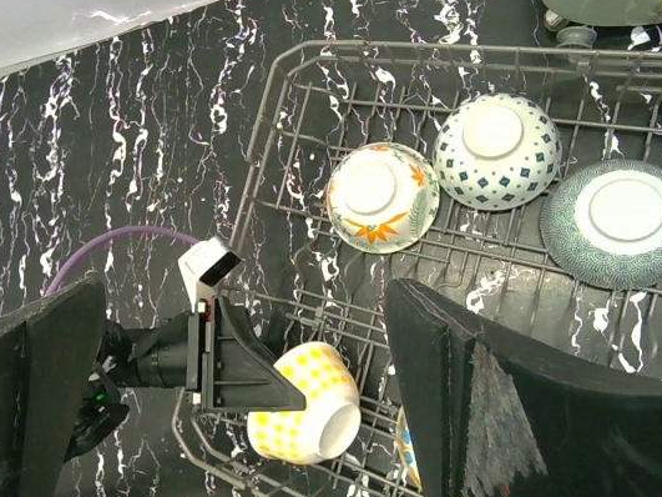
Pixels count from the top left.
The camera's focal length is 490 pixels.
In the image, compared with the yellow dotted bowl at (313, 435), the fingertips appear higher.
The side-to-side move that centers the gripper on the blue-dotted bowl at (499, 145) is 21.7 cm right.
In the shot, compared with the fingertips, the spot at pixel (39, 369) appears lower.
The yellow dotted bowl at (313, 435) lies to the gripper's right.
